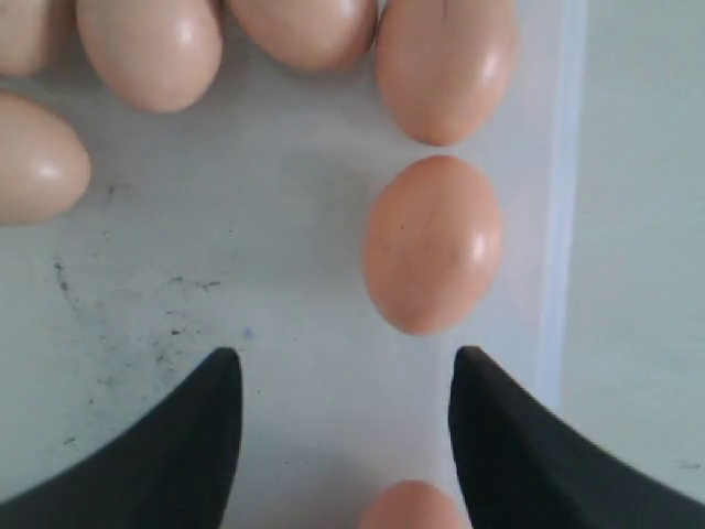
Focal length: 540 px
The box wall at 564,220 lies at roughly 19.3 centimetres from the camera.
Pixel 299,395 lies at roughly 19.8 centimetres from the camera.
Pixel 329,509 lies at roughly 20.1 centimetres from the camera.
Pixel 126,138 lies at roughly 19.2 centimetres from the camera.
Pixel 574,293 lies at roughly 19.5 centimetres from the camera.
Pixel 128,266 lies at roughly 19.4 centimetres from the camera.
